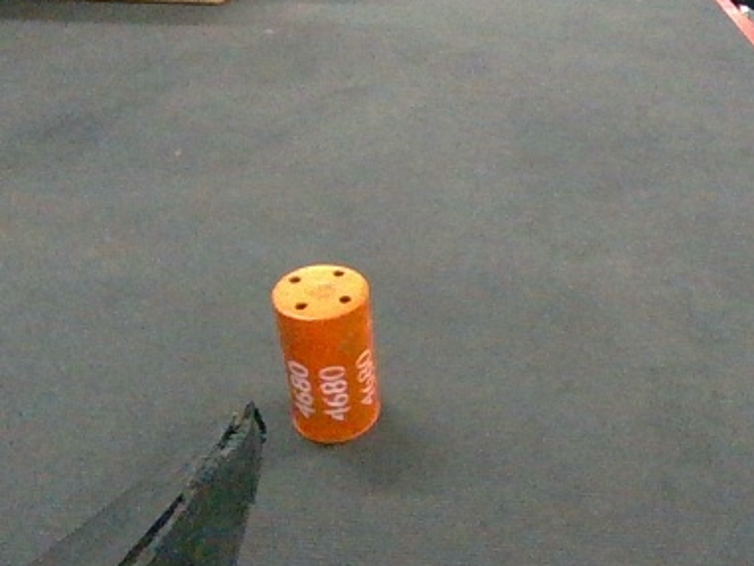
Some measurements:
> What's your best estimate of how long the orange cap seen at <322, 306> is?
~9 cm
> For a 2 cm opening, is the orange cap seen at <322, 306> narrow enough?
nope
